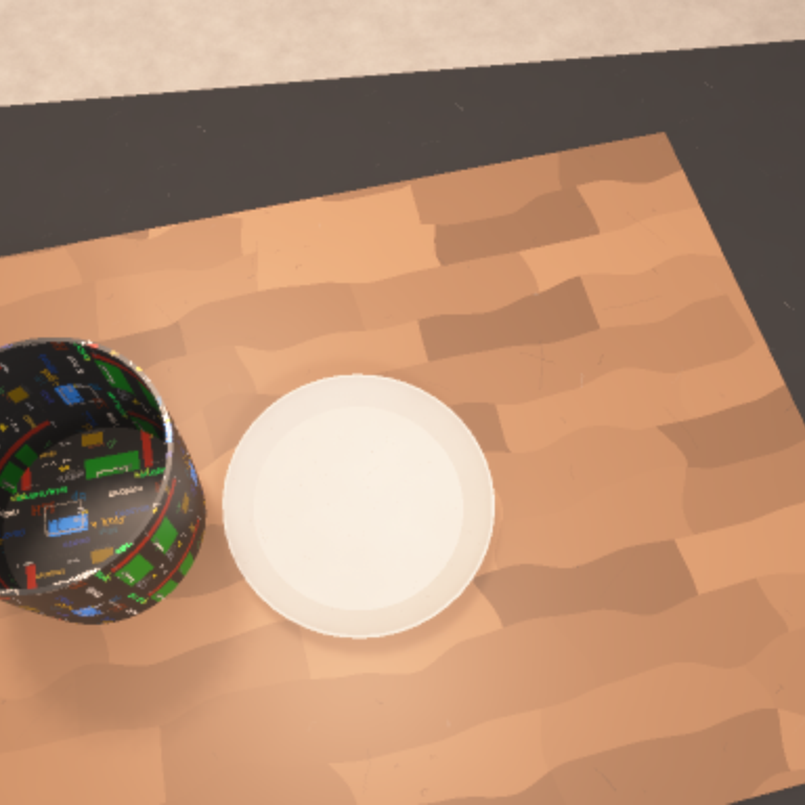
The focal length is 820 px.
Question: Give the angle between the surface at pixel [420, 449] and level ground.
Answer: 0°

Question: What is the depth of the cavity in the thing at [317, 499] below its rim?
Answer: 0.4 inches

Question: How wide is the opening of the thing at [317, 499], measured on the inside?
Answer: 5.3 inches

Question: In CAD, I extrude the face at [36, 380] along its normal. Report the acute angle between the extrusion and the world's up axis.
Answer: 89°

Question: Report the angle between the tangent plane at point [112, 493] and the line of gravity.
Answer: 90°

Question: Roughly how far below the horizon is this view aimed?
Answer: 67°

